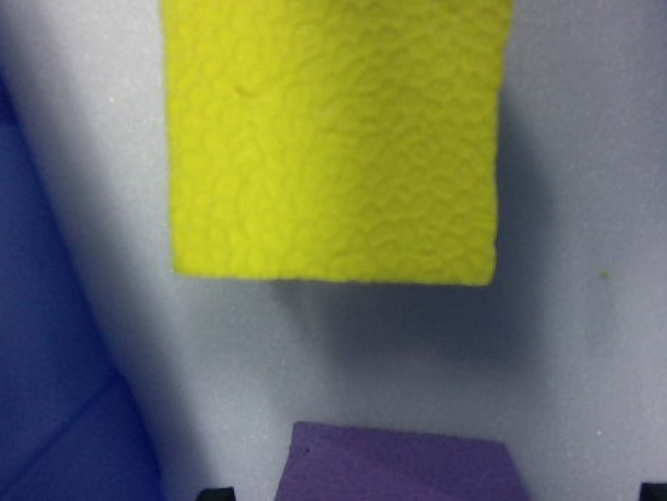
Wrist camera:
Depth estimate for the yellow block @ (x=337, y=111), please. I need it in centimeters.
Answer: approx. 11.6 centimeters
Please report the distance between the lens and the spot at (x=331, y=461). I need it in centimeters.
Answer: approx. 17.7 centimeters
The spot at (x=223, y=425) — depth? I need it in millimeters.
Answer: approx. 196 millimeters
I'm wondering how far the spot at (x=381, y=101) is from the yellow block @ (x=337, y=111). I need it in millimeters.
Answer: approx. 8 millimeters
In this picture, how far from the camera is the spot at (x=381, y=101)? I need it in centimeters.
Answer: approx. 11.5 centimeters
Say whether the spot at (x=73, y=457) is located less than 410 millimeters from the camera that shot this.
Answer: yes
